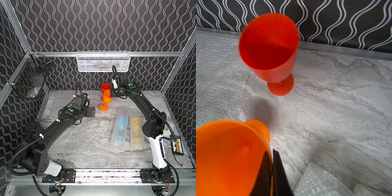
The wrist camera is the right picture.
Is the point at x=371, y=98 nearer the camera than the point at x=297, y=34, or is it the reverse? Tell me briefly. It looks like the point at x=297, y=34 is nearer.
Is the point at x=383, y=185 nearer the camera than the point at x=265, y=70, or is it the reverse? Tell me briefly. It looks like the point at x=265, y=70 is nearer.
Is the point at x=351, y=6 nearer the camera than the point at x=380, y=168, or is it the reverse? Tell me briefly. It looks like the point at x=351, y=6 is nearer.
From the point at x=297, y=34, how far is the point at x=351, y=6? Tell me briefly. The distance is about 0.174 m.
